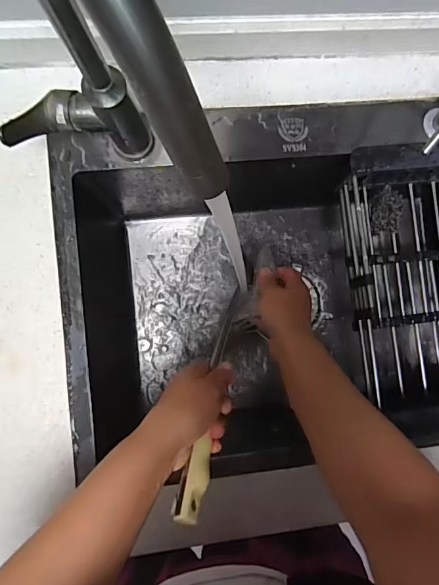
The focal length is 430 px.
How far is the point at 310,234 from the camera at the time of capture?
730 millimetres

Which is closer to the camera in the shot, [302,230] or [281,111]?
[281,111]

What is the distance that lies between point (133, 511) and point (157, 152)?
391 millimetres

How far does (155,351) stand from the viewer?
709 millimetres

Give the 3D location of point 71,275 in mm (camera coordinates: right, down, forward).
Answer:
(-165, -20, 521)

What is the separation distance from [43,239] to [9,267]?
48 mm

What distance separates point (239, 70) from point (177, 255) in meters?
0.30

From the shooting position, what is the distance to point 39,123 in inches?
17.47

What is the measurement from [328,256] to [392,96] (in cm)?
27.4

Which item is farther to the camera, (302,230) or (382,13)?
(302,230)

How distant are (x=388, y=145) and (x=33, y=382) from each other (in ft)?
1.69

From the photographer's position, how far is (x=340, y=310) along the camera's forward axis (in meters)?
0.74

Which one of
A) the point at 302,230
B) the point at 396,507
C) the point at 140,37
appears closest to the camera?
the point at 140,37

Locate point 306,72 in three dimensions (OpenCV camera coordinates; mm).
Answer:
(117, -283, 543)

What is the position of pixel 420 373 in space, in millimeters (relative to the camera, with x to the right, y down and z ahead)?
(296, 117, 587)

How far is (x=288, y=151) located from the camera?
1.743ft

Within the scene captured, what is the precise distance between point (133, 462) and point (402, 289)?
44.4 centimetres

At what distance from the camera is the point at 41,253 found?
51.9 cm

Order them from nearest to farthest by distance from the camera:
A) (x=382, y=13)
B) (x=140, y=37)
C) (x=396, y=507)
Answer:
(x=140, y=37) → (x=396, y=507) → (x=382, y=13)

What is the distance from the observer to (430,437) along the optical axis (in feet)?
1.62

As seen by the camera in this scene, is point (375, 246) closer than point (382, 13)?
No

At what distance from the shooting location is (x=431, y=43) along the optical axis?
538 mm

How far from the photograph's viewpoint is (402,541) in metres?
0.30
